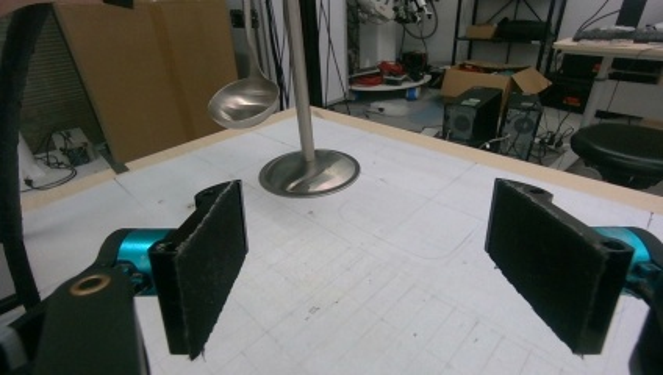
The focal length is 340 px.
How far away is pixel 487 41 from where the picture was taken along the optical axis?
2984 mm

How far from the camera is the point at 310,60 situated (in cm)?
146.8

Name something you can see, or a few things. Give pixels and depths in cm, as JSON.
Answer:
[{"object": "slender steel post", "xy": [302, 77], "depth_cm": 43.0}]

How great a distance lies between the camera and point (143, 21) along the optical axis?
5.196 ft

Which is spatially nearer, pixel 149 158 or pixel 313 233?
pixel 313 233

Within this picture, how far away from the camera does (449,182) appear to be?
453mm

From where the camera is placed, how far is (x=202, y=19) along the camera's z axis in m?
1.79

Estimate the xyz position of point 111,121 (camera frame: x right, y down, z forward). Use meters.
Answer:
(-1.046, -0.315, 1.607)

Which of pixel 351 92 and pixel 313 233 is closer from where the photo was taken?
pixel 313 233

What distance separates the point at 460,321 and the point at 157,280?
0.26 m

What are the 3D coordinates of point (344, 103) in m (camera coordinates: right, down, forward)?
(0.115, -0.724, 2.957)

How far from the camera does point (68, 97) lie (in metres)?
2.20

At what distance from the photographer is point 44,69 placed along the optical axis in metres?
2.08

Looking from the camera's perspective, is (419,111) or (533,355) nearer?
(533,355)

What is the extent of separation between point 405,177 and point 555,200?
0.18m

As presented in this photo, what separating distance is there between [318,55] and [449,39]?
7.933ft

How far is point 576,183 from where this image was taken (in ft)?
1.42

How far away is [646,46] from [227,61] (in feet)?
6.16
